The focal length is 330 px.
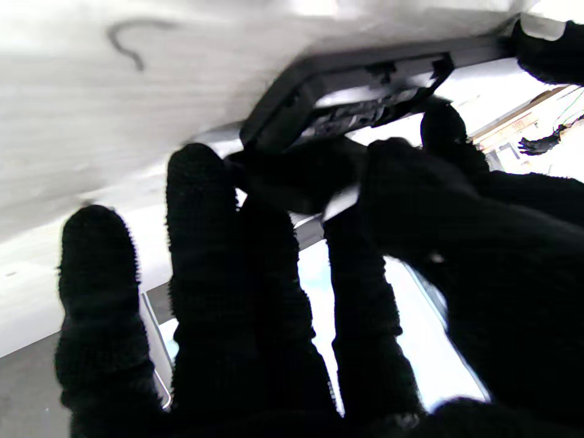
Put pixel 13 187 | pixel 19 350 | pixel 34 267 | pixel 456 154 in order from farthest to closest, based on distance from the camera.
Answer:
pixel 19 350 → pixel 456 154 → pixel 34 267 → pixel 13 187

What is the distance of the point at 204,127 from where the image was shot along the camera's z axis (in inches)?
3.24

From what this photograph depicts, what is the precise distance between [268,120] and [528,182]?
104mm

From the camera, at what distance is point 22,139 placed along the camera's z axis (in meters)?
0.05

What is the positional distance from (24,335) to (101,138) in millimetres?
280

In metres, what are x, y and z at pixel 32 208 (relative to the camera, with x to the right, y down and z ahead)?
(-0.060, -0.002, 0.078)

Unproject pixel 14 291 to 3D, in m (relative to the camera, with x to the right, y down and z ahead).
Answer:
(-0.112, 0.029, 0.135)

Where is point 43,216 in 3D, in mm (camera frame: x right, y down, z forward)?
(-62, -1, 84)

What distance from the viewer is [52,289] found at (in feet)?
0.54

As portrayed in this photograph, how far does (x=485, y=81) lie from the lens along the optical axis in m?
0.14

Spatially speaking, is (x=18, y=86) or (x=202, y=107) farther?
(x=202, y=107)

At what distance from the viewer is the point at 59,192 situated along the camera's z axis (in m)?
0.08

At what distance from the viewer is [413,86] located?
0.310 ft

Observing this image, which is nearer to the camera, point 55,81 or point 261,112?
point 55,81

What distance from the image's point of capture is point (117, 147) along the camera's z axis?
71mm

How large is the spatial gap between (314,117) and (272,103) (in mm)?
11

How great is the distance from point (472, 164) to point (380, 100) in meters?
0.07

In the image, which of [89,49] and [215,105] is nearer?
[89,49]

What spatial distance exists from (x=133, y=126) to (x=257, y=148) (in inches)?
1.21

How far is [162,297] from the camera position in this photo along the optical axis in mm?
444

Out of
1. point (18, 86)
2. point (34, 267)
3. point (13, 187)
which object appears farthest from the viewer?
point (34, 267)

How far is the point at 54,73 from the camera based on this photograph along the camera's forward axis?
45 mm

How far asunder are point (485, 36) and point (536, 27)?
1.8 centimetres
